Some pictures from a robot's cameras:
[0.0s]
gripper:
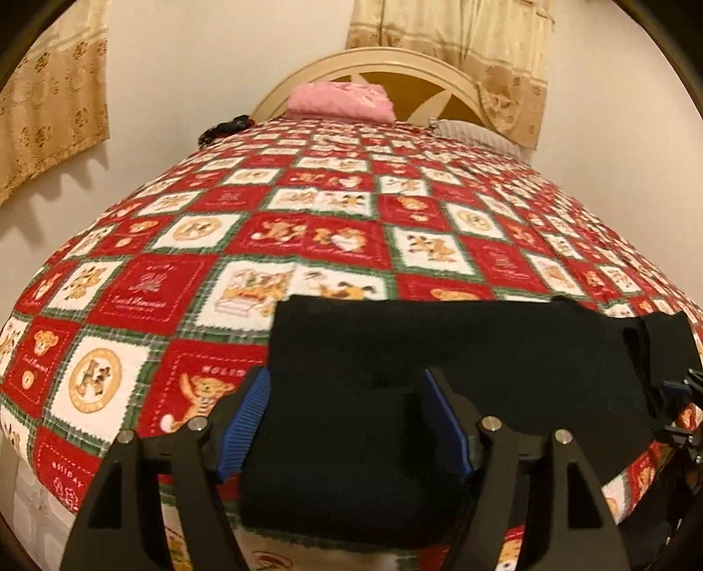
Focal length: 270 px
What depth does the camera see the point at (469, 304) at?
180 millimeters.
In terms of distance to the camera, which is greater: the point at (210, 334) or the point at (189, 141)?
The point at (189, 141).
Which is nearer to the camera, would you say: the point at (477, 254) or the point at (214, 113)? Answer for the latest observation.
The point at (477, 254).
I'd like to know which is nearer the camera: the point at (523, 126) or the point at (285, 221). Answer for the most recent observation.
The point at (285, 221).
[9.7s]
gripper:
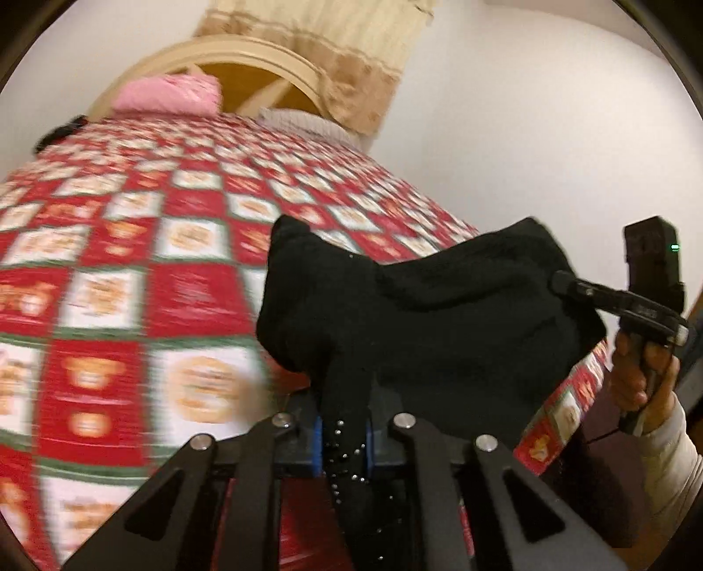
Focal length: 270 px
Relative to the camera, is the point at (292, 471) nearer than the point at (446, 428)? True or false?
True.
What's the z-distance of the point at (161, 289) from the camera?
207 millimeters.
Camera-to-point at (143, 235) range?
244 millimeters.
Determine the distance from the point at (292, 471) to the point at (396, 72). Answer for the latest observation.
2260 millimeters.
